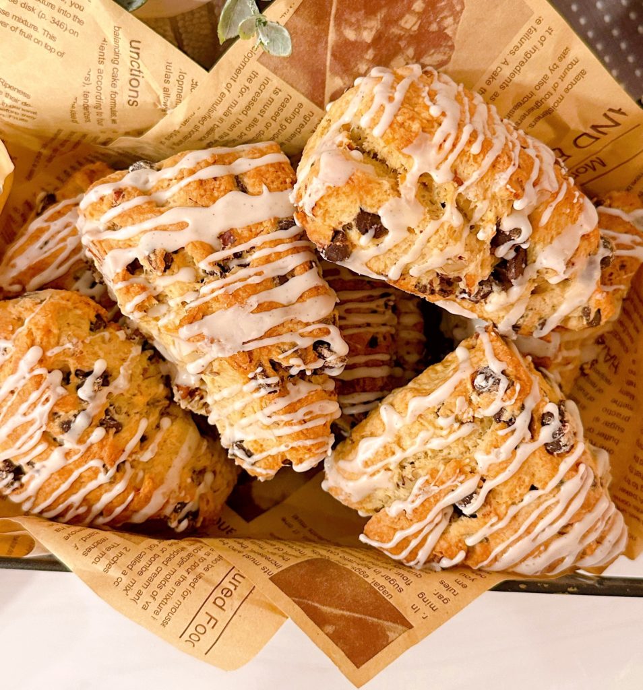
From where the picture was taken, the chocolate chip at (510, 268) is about 29.1 centimetres away.
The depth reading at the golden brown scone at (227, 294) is 29.5 centimetres.
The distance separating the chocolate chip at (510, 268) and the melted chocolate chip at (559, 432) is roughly 5.3 centimetres.
